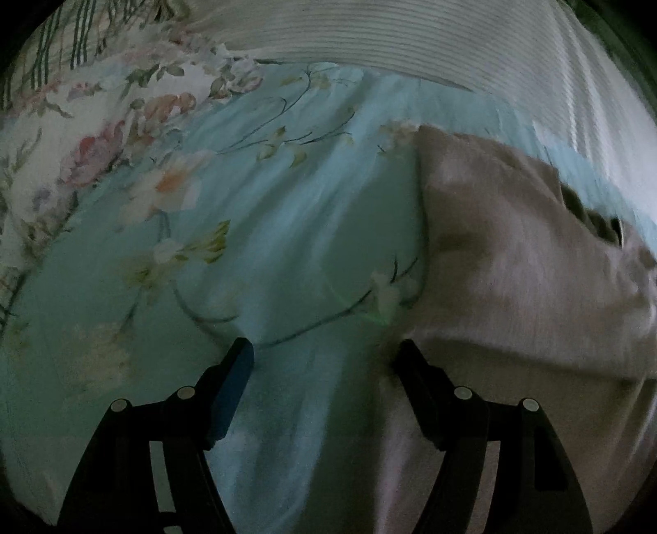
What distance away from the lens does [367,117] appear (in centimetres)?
22.5

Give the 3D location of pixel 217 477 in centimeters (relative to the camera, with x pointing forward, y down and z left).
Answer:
(9.0, 10.7, 5.6)

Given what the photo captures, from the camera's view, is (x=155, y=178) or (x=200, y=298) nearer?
(x=200, y=298)

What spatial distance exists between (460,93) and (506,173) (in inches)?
7.71

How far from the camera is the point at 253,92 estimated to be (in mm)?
262

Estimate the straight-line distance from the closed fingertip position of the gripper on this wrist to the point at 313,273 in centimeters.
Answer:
3.9

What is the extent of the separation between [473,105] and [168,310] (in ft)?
1.352

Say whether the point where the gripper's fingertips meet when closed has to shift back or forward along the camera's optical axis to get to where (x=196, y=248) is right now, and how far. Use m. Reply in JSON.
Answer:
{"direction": "forward", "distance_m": 0.030}

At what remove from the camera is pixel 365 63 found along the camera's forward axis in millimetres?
282

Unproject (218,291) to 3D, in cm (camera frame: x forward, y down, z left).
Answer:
(14.4, 1.2, 6.5)

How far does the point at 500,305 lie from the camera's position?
11.2 cm

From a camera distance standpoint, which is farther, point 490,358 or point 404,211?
point 404,211

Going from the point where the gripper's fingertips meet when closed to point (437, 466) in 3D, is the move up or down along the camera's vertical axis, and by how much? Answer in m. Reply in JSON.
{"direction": "down", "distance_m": 0.057}

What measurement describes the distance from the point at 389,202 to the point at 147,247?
189 millimetres

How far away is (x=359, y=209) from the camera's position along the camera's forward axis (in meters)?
0.170

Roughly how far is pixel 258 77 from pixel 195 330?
13.82 inches

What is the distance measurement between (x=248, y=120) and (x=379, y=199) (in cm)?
17.7

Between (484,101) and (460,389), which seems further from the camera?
(484,101)

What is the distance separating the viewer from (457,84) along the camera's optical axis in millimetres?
260

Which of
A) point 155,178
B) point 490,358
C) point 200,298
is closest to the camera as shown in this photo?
point 490,358

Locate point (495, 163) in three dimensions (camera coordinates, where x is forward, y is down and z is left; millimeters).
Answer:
(174, -97, -153)

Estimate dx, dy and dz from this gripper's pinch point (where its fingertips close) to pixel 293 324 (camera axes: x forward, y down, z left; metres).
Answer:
(0.004, -0.006, 0.017)

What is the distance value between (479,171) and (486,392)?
167mm

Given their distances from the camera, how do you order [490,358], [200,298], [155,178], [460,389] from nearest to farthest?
[460,389], [490,358], [200,298], [155,178]

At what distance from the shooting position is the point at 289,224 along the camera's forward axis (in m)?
0.165

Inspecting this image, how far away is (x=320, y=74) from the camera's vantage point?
27.4cm

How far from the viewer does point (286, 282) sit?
0.146m
